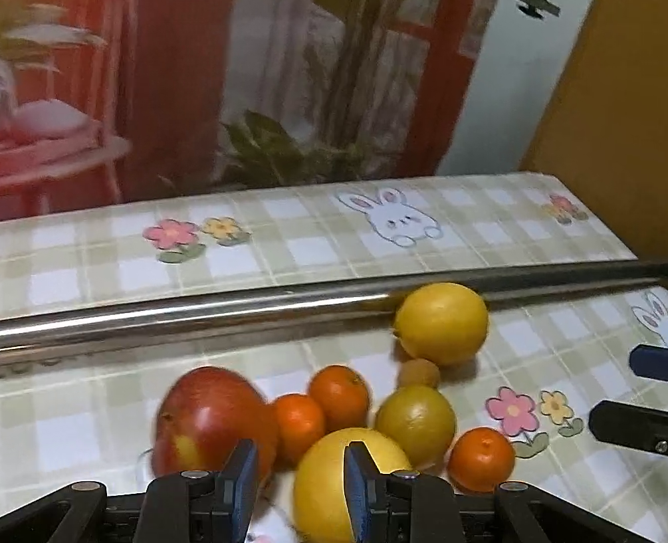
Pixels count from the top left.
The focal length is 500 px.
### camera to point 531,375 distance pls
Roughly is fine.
34cm

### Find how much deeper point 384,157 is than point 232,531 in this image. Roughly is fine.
63cm

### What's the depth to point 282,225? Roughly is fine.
41cm

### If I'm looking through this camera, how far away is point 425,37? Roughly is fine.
62cm

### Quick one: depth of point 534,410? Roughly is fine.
32cm

